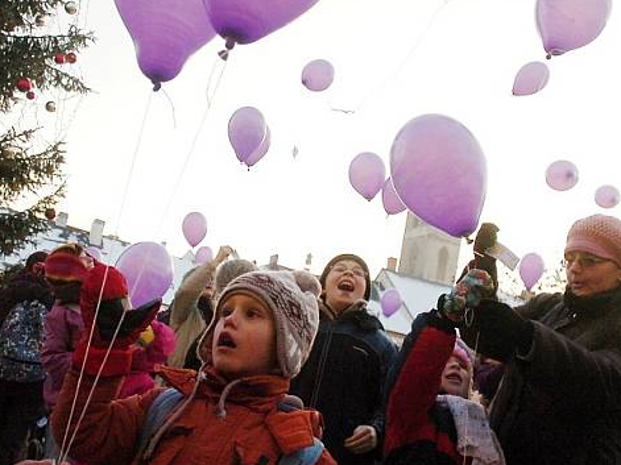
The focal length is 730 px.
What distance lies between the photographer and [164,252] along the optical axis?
15.5ft

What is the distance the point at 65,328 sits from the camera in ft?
12.5

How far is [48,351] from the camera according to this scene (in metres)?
3.71

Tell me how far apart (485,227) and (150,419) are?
1323mm

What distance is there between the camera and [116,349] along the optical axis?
2.11m

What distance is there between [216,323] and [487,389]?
1.54 m

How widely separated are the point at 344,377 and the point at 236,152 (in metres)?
2.64

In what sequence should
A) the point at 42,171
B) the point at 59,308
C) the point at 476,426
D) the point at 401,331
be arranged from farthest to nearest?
1. the point at 401,331
2. the point at 42,171
3. the point at 59,308
4. the point at 476,426

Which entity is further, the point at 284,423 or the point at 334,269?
the point at 334,269

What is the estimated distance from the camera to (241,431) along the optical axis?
83.6 inches

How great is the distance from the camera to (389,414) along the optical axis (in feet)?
8.64

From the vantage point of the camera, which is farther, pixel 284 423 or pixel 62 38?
pixel 62 38

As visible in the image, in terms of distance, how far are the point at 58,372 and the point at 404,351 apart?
2.00m

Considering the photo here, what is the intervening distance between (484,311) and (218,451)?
87 centimetres

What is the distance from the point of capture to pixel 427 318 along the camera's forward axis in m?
2.38

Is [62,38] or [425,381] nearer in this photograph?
[425,381]

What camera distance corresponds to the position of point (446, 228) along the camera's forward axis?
11.1 feet

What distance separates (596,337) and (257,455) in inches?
46.6

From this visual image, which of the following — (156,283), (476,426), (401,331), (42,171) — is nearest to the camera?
(476,426)

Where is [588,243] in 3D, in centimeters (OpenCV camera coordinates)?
(97, 4, 258)

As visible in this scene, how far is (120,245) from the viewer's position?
36.3 metres

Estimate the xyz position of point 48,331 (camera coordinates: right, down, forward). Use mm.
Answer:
(-1346, 507, 3756)

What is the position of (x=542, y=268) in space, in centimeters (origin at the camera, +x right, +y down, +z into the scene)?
(319, 49, 1013)
